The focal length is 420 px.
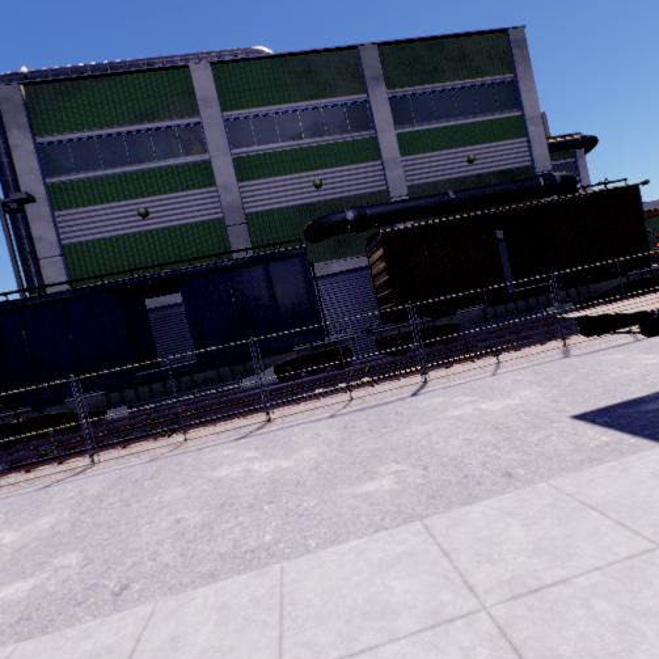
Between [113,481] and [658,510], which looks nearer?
[658,510]

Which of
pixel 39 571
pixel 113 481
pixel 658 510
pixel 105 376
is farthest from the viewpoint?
pixel 105 376

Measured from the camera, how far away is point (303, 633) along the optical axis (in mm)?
2620

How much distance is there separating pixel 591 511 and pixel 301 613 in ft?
7.62

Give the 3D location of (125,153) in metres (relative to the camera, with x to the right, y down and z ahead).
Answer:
(-9.16, -7.90, 19.84)

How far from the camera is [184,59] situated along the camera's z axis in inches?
816

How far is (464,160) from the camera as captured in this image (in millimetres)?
21317

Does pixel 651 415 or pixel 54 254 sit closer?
pixel 651 415

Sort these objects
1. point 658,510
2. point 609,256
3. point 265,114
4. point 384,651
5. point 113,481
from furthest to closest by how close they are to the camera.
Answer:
point 265,114
point 609,256
point 113,481
point 658,510
point 384,651

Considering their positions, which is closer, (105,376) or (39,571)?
(39,571)

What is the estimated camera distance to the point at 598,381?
830cm

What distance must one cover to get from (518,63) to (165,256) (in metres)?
20.2

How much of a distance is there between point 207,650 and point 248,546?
2.33 meters

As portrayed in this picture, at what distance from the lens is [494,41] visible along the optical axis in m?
21.6

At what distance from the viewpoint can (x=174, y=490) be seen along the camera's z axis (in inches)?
302

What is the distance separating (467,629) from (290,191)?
20.1 metres

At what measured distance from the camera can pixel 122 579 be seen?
4.93 m

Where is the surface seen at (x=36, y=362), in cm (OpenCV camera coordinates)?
(-952, 110, 1433)

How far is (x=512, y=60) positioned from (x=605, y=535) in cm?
2537

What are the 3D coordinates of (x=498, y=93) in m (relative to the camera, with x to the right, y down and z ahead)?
(8.88, -12.30, 21.71)

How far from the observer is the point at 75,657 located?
2979 millimetres

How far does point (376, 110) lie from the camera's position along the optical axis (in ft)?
67.9

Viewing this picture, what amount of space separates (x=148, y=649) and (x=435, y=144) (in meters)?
22.6
